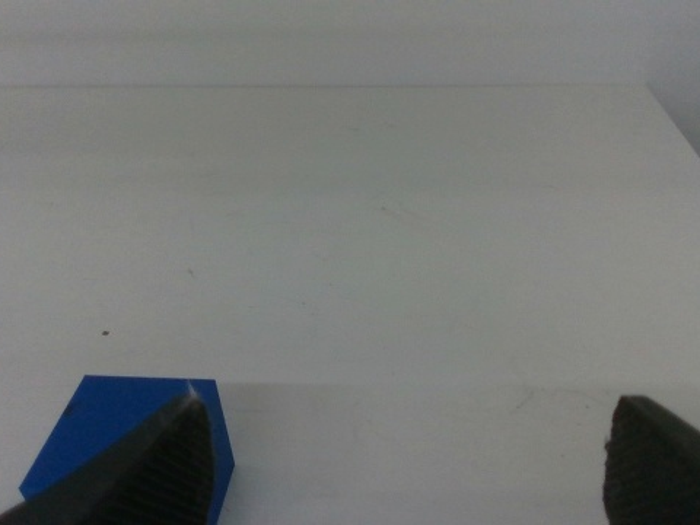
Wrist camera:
measured depth of the spot at pixel (376, 435): 0.292 m
depth margin the spot at pixel (355, 37) over the spot at pixel (511, 166): 0.111 m
the spot at pixel (426, 410) distance from lens: 0.302 m
the spot at pixel (96, 117) behind the spot at pixel (579, 349) (depth): 0.250 m
range to the spot at pixel (98, 293): 0.382 m
